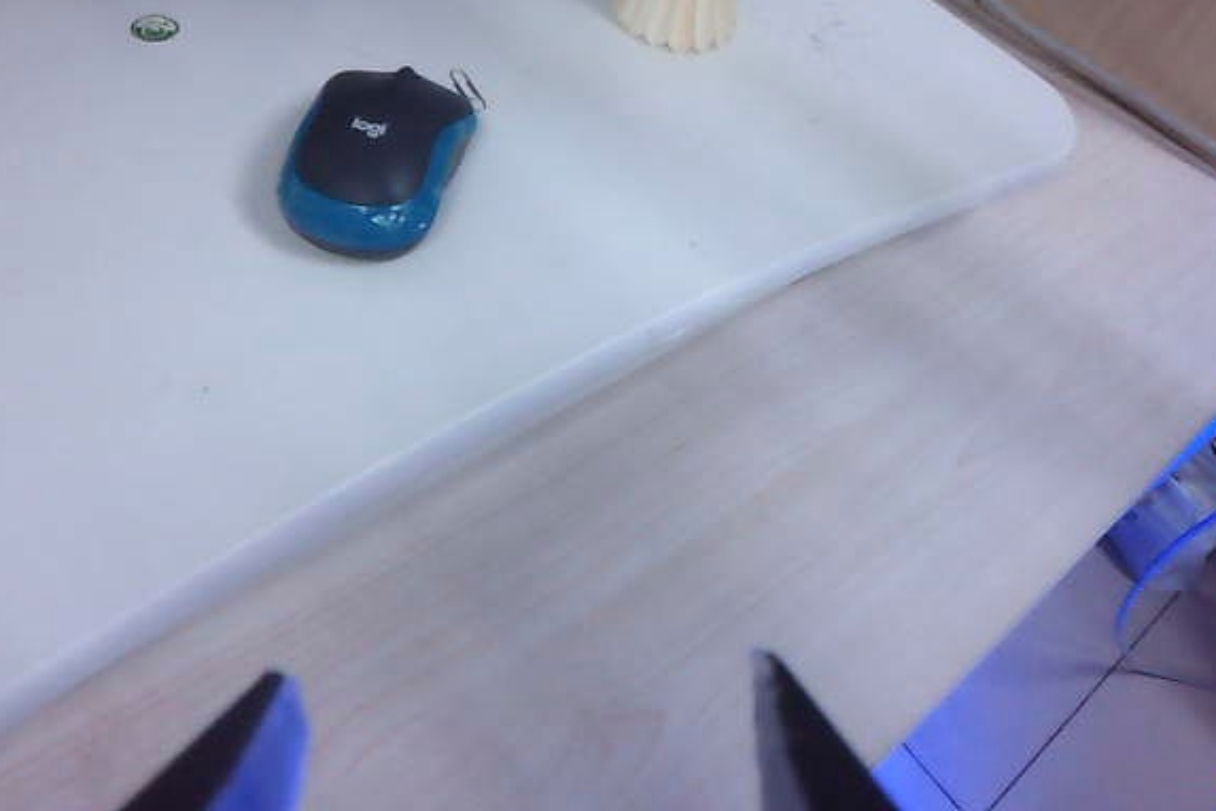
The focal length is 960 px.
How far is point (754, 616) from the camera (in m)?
0.346
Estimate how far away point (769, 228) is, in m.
0.396
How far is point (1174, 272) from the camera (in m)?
0.524
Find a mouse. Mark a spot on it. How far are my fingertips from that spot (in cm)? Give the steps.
Where the fingertips would meet: pixel (524, 690), depth ~ 9.5 cm
Mouse: pixel (380, 141), depth ~ 33.0 cm
Forward = object depth - fingertip depth = 33.0 - 9.5 = 23.5 cm
Right of the fingertips ~ -7.2 cm
Down from the fingertips ~ -9.4 cm
Total distance = sqrt(forward**2 + right**2 + down**2) = sqrt(23.5**2 + (-7.2)**2 + (-9.4)**2) = 26.3 cm
